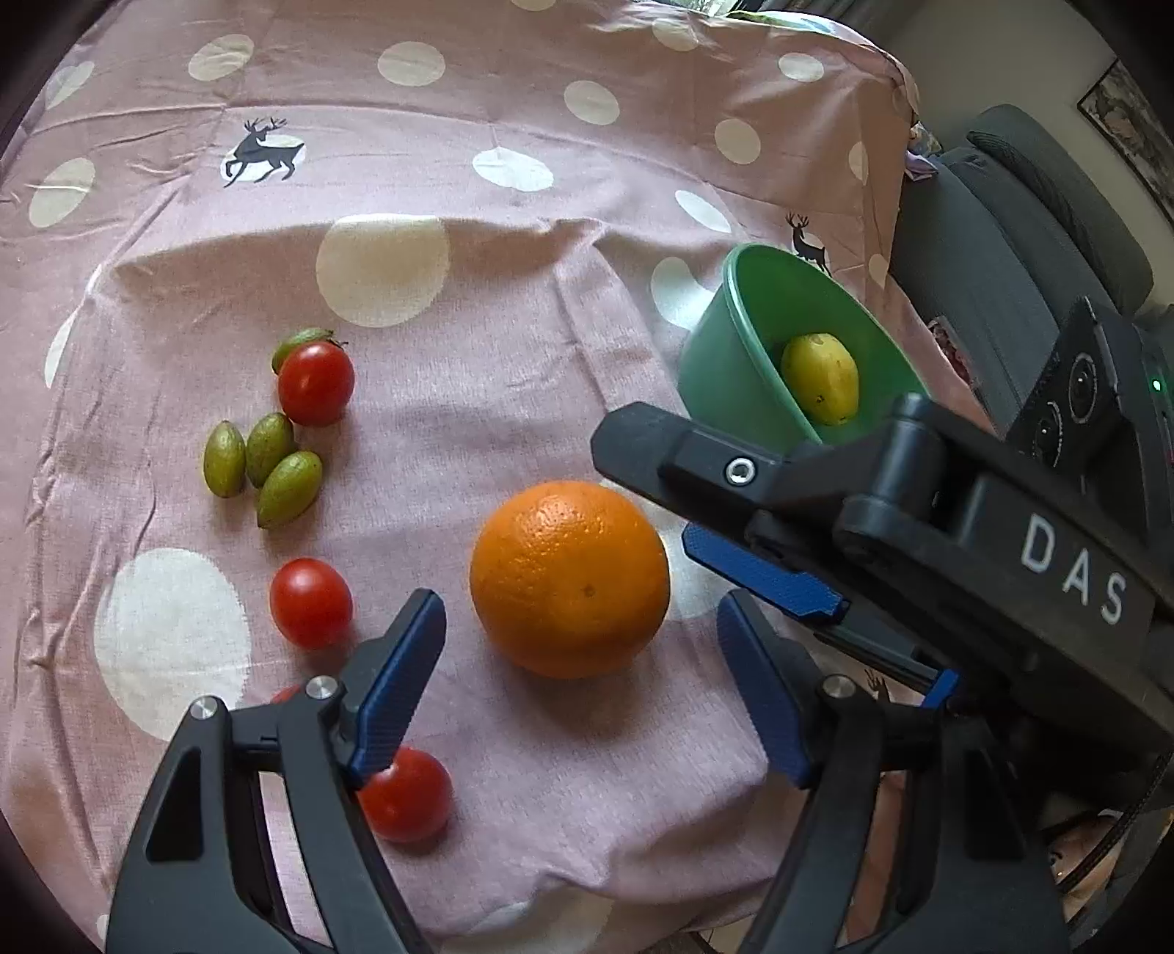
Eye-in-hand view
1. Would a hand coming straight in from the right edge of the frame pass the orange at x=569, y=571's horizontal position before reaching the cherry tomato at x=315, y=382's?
yes
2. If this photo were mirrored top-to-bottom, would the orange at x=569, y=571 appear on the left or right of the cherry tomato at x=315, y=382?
right
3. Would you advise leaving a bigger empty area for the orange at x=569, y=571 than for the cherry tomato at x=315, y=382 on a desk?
yes
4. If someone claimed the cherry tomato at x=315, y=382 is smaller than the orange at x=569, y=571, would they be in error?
no
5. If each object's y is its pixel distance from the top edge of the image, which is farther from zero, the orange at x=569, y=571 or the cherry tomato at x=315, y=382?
the orange
